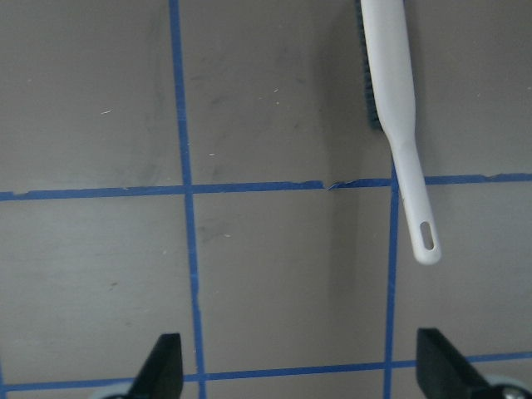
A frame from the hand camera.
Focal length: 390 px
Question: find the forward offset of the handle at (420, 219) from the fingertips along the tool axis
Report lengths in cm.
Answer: Around 21.3 centimeters forward.

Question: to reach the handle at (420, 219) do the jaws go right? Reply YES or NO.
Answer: YES.

